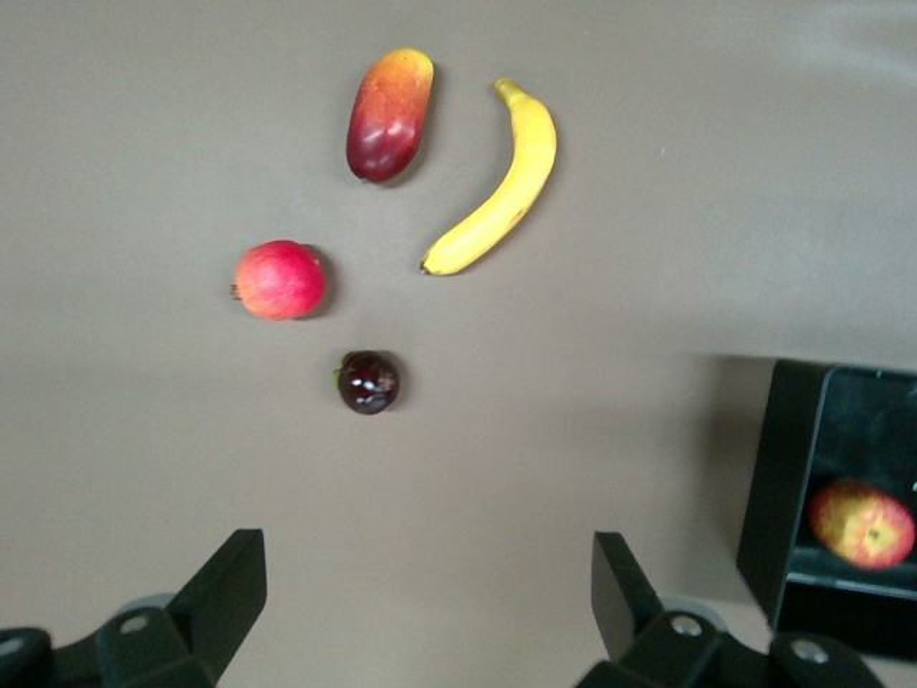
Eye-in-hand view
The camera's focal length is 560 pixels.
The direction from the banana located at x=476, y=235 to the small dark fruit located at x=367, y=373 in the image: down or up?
Down
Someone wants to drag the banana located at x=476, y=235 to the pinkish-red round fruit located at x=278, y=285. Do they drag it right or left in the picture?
Left
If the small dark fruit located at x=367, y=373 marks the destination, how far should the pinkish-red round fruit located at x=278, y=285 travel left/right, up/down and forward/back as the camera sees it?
Right 3.1 inches; down 3.1 inches; forward 0.6 inches
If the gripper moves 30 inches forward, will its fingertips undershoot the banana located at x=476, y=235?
No
